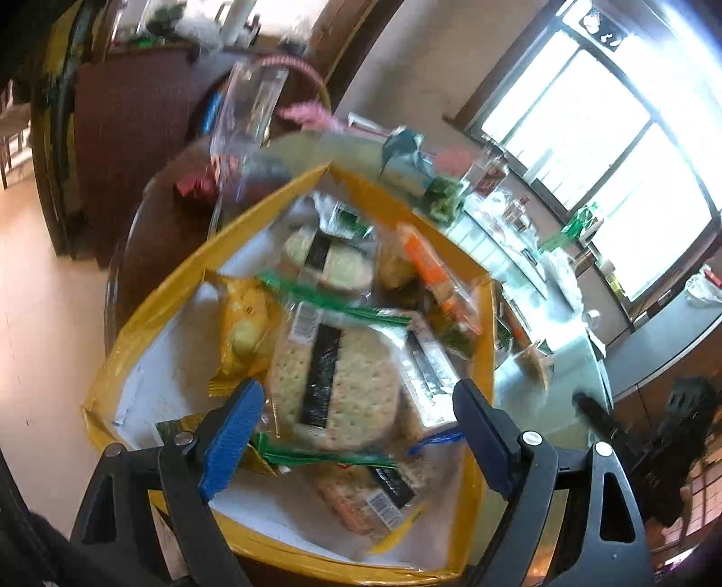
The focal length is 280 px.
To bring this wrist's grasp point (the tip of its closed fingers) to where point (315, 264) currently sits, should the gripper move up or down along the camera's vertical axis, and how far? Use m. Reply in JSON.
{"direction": "up", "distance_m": 0.065}

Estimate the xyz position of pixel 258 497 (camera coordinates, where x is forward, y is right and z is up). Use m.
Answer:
(0.120, -0.054, -0.105)

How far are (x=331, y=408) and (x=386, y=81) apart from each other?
6.712 feet

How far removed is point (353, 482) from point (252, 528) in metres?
0.064

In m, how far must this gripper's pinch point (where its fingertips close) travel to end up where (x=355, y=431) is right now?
0.031

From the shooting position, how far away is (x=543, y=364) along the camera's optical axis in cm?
33.4

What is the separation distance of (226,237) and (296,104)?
156.3 centimetres

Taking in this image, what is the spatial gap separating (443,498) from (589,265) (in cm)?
98.7

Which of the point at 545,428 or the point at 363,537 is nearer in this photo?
the point at 363,537

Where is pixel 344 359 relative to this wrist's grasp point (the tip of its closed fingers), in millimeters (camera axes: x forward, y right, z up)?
(25, -7, 5)

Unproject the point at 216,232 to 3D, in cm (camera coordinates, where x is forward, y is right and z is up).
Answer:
(22.4, -12.8, 6.7)

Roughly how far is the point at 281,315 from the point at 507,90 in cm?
199.9

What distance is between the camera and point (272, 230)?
0.228m

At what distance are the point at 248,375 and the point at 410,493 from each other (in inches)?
4.78

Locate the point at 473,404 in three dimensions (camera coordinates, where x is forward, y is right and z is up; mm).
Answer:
(92, 42, -36)

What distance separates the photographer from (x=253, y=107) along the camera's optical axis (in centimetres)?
30.1

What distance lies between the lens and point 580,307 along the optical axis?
62.7cm

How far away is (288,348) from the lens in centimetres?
14.8

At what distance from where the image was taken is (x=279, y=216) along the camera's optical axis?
236mm

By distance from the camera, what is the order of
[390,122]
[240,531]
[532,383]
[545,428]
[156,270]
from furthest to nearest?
[390,122] > [532,383] > [545,428] > [156,270] > [240,531]

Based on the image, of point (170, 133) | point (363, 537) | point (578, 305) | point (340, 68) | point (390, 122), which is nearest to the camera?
point (363, 537)

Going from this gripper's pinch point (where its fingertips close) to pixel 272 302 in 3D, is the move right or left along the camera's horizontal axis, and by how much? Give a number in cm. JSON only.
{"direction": "left", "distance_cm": 5.2}

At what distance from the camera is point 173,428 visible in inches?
4.65

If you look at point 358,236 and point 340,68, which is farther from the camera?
point 340,68

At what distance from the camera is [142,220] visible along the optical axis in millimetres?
219

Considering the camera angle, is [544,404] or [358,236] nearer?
[358,236]

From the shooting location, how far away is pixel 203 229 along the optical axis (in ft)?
0.802
